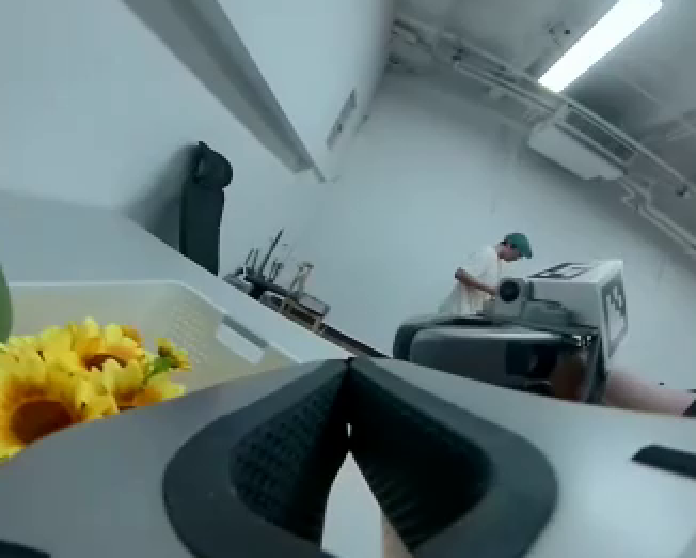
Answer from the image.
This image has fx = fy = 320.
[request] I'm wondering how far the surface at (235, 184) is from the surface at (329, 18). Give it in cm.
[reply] About 106.6cm apart.
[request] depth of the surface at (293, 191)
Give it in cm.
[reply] The camera is 276.2cm from the surface at (293, 191).
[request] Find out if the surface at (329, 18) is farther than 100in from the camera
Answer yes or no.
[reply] no
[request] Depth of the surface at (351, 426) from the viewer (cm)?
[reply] 11.3cm from the camera.
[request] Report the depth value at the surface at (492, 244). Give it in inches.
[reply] The depth is 127.2in.
